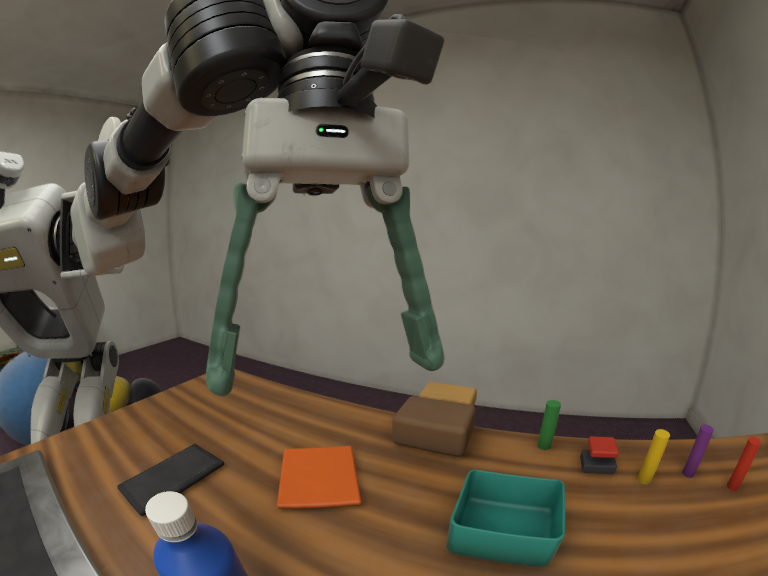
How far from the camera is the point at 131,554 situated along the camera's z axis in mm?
187

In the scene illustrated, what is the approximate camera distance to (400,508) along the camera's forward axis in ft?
1.047

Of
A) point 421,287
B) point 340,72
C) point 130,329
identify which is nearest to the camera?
point 340,72

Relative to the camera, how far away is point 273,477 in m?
0.365

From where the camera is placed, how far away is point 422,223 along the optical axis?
6.503 ft

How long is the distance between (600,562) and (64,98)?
4197 millimetres

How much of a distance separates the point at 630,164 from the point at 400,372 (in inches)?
77.73

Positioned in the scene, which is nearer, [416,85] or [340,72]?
[340,72]

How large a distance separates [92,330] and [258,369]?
6.695ft

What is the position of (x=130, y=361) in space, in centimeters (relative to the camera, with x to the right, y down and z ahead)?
(-250.3, 72.6, 251.6)

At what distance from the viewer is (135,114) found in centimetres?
20.8

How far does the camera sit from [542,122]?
1.575 metres

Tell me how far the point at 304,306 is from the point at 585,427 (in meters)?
2.126

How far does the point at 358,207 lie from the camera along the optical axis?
2.148 metres

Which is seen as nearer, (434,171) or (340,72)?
(340,72)

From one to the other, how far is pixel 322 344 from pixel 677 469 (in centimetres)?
234.7

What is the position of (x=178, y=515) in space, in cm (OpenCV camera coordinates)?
(-12.7, 14.1, 14.0)

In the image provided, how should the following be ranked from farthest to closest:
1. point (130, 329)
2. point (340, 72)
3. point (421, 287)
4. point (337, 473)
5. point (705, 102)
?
point (130, 329)
point (705, 102)
point (337, 473)
point (421, 287)
point (340, 72)

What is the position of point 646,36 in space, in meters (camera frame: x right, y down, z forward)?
(1.635, -1.567, 1.136)

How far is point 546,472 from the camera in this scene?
353 millimetres

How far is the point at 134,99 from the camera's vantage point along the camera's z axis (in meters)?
2.342

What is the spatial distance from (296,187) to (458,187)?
5.889ft

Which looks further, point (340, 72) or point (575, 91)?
point (575, 91)
